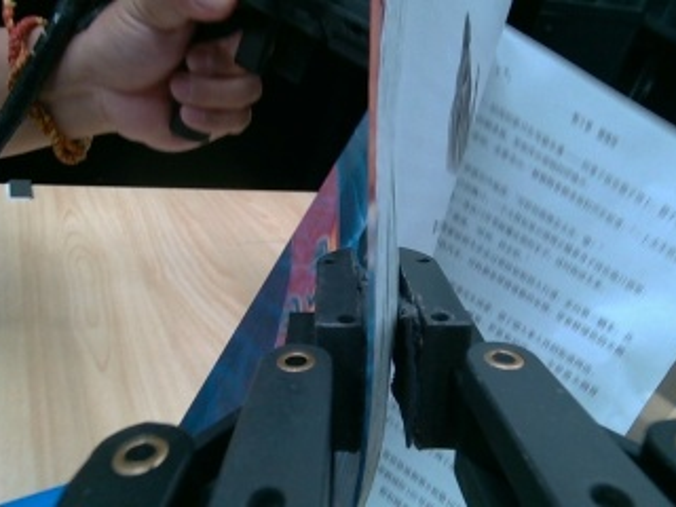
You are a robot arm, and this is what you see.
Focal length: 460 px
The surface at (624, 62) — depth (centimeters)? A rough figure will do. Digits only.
155
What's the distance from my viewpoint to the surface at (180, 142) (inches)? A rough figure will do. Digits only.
11
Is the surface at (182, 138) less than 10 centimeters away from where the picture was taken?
No.
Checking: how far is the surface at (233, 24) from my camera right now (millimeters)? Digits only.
217
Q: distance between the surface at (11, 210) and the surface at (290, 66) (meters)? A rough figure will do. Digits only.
0.38
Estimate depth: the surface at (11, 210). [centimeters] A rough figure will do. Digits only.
46
